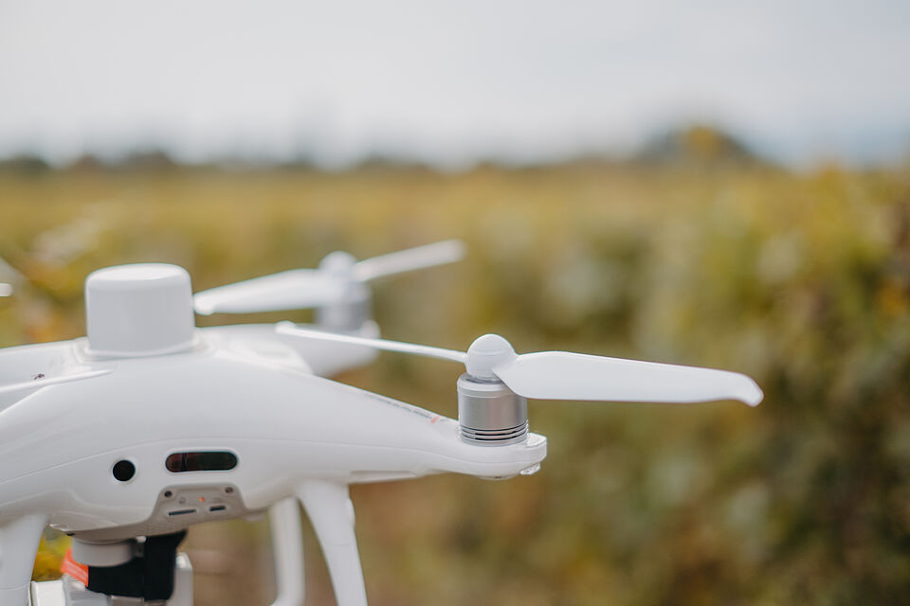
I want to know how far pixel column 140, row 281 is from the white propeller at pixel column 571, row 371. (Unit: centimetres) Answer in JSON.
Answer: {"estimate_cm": 19.7}
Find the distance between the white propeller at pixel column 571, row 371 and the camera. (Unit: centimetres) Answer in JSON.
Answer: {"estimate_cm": 53.4}
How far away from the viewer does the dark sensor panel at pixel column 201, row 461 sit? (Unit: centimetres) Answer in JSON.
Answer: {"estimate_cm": 53.9}
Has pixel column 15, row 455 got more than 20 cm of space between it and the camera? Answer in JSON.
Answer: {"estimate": true}
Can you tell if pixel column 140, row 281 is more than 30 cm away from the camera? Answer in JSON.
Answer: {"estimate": true}
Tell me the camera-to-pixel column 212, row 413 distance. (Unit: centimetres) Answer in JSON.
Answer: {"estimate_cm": 54.1}
